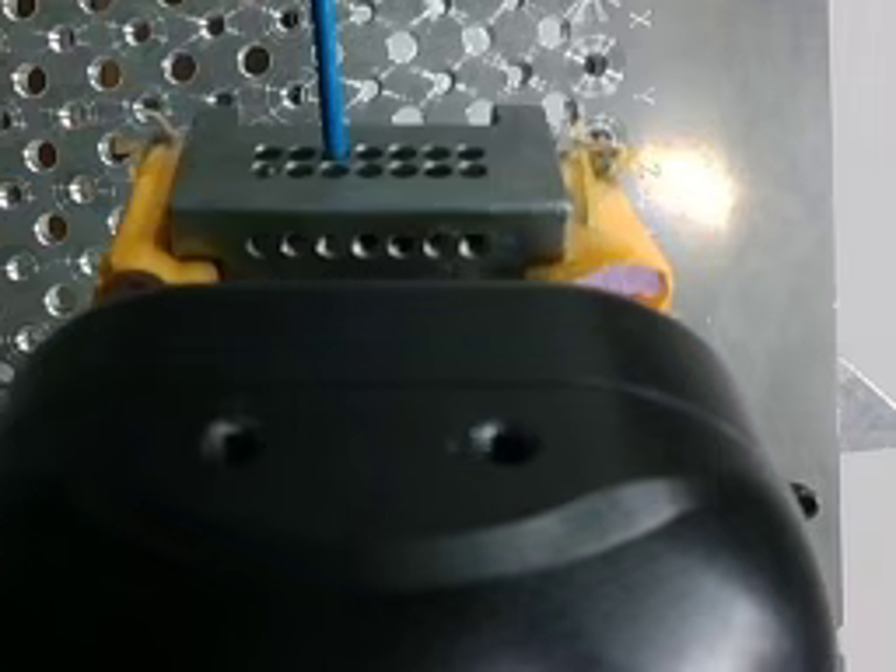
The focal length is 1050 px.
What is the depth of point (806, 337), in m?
0.291
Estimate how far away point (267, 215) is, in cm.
12.1
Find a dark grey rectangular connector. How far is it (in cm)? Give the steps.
Pixel: (442, 208)
Edges: (172, 200), (563, 191)
Size in pixels = sqrt((563 - 172)**2 + (200 - 191)**2) = 391 px
True size ~ 4.6 cm
Distance from the camera = focal length * true size / size in pixels = 1050 * 4.6 / 391 = 12.4 cm
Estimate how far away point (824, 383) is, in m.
0.292
